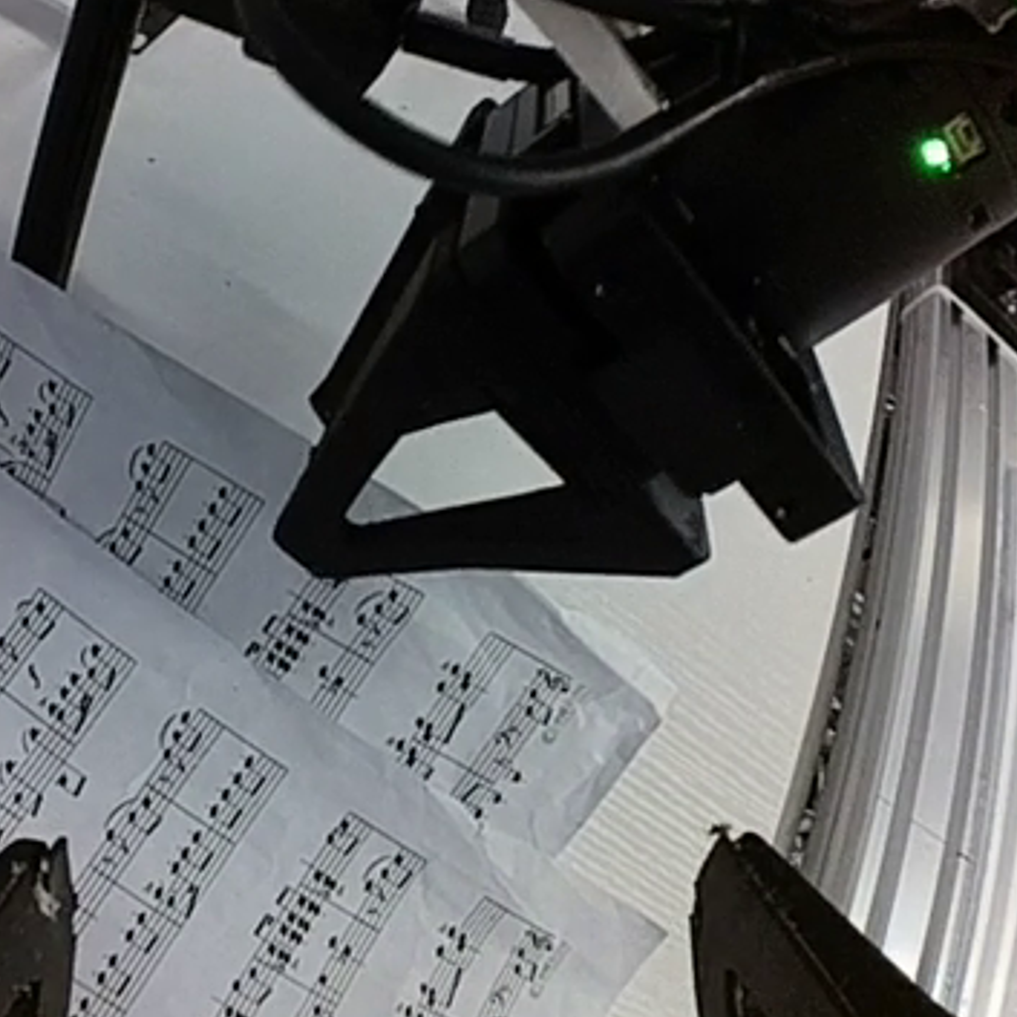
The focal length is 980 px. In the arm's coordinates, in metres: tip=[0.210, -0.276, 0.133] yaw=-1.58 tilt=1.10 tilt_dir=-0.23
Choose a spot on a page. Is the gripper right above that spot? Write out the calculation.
Page: pixel (462, 675)
Where the gripper would land: (165, 941)
Gap right in the picture ≈ 0.059 m
Gap up in the picture ≈ 0.063 m
Picture right, in the arm's axes = (cos(yaw), sin(yaw)) = (cos(-1.58), sin(-1.58)) = (-0.009, -1.000)
Picture up, in the arm's axes = (-sin(yaw), cos(yaw)) = (1.000, -0.009)
Move = gap right × picture right + gap up × picture up = 0.059 × (-0.009, -1.000) + 0.063 × (1.000, -0.009) = (0.062, -0.060) m
Goal = tip + move = (0.210, -0.276) + (0.062, -0.060) = (0.272, -0.336) m
Length of the move = √(0.062² + (-0.060)²) = 0.086 m
Lined up (within 0.02 m)? 0.086 ≥ 0.02, so no
